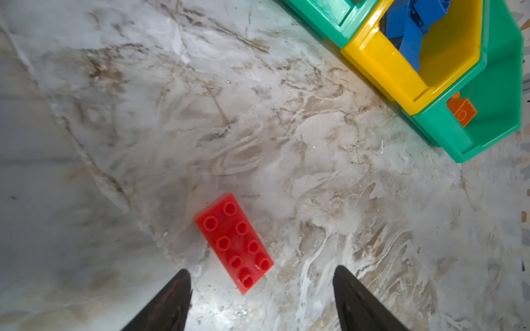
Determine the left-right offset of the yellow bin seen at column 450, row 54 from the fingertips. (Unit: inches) Roughly 8.2in right.
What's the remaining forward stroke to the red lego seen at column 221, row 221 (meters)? The red lego seen at column 221, row 221: 0.040m.
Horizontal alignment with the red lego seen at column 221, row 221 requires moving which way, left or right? Easy: left.
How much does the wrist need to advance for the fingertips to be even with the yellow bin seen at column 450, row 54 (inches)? 6.9in.
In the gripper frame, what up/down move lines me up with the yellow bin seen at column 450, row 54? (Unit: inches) Go 4.1in up.
